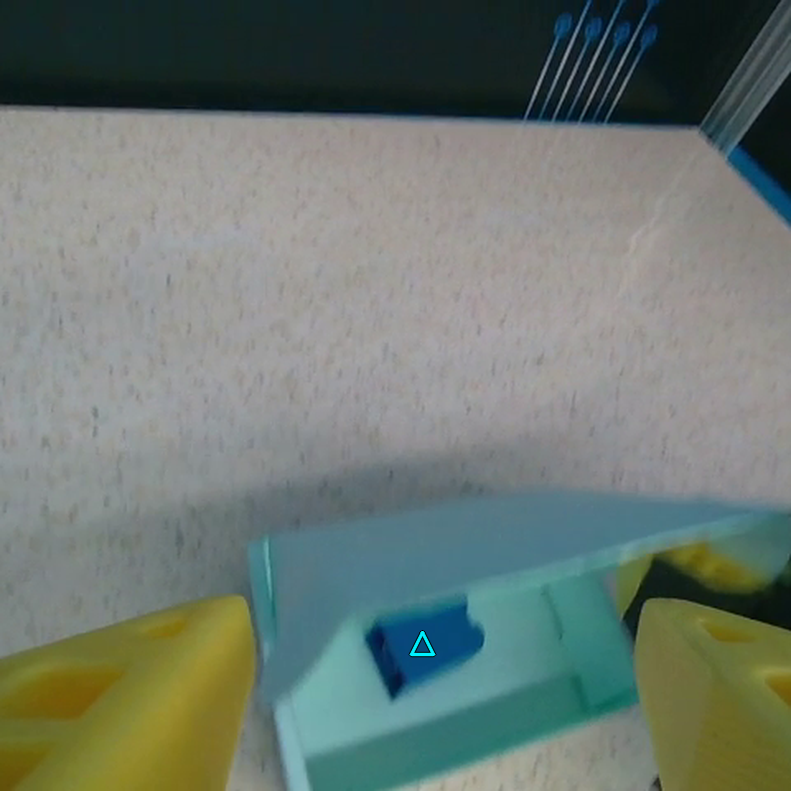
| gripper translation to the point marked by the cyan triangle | 0.9 cm to the left, then 15.1 cm down, then 13.3 cm forward |
